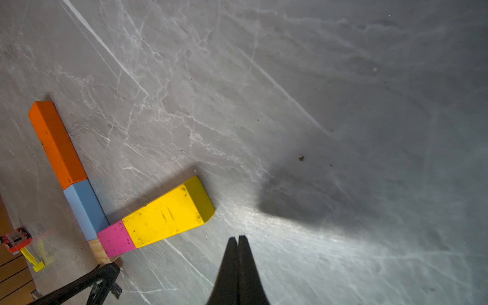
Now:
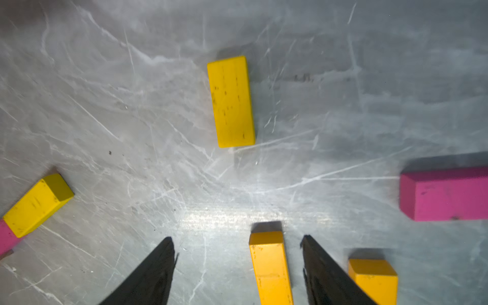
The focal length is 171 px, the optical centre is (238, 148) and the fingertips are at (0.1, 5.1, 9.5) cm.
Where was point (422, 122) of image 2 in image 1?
out of view
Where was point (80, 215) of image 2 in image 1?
[217, 239]
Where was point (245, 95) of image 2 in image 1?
out of view
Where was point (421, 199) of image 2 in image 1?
out of view
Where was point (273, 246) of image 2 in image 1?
out of view
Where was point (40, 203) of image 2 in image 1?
[173, 217]
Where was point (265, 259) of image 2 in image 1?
out of view
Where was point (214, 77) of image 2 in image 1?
out of view
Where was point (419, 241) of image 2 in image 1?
out of view
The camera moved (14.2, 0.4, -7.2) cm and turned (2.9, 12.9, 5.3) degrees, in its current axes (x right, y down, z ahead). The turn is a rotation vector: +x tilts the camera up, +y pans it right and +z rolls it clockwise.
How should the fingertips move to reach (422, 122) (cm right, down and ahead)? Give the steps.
In image 1: out of view, so can't triangulate
Depth by eye ≈ 11.9 cm
Right of the camera = (x − centre x) × depth / focal length = (422 − 238) × 11.9 / 171 = 12.8 cm
Down from the camera = (y − centre y) × depth / focal length = (122 − 148) × 11.9 / 171 = -1.8 cm
Offset = (right, down, depth) − fingertips = (12.8, -1.8, 11.9) − (0.1, 5.1, 9.5) = (12.7, -6.9, 2.4) cm
Between the fingers? no
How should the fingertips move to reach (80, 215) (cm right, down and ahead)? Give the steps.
In image 1: (217, 239)
Lens distortion: small
Without the rotation = (217, 239) rotated by (-2.9, -12.9, -5.3) degrees = (185, 259)
Disparity in x = 185 − 80 = 105 px
Pixels from centre = 185 − 238 = -53 px
Depth = (focal length × move right − pixels from centre × move ahead) / disparity = (171 × 14.2 − (-53) × (-7.2)) / 105 = (2428.2 − 381.6) / 105 = 2046.6 / 105 = 19.5 cm
Right of the camera ≈ -18.1 cm
Down from the camera ≈ 7.1 cm
Offset = (right, down, depth) − fingertips = (-18.1, 7.1, 19.5) − (0.1, 5.1, 9.5) = (-18.2, 2.0, 10.0) cm
Between the fingers? no
